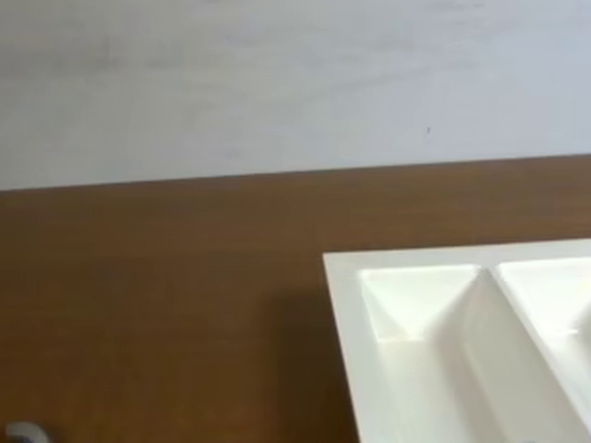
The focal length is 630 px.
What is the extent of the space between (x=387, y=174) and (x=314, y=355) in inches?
10.77

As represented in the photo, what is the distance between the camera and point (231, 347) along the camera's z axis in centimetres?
38.4

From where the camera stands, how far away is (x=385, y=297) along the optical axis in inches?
14.83

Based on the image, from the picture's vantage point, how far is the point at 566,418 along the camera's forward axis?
0.280 metres

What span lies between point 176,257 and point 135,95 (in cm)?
18.1

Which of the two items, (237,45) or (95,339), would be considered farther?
(237,45)

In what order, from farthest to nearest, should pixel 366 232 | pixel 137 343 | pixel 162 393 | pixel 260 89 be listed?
1. pixel 260 89
2. pixel 366 232
3. pixel 137 343
4. pixel 162 393

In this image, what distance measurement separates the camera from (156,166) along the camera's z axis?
0.608 metres

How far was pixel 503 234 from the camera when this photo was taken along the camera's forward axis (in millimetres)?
502

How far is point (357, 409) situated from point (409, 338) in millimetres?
127

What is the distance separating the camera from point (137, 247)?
1.634 ft

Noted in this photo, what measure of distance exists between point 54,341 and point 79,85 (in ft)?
0.900

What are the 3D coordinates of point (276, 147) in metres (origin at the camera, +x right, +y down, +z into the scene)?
(-0.021, -0.071, 0.610)

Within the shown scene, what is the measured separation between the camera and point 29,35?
1.789 feet

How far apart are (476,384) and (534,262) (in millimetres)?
77

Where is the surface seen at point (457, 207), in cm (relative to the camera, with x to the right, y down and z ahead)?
(13.2, -1.1, 54.5)

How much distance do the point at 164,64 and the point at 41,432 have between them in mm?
359

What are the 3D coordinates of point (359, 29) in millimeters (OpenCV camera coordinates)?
(53, -167, 570)

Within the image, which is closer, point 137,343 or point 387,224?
point 137,343

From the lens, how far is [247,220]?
1.754 feet

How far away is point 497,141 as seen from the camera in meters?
0.625

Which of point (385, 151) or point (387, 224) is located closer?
point (387, 224)

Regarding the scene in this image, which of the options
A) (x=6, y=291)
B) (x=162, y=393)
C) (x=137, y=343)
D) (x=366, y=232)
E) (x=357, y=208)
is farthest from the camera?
(x=357, y=208)
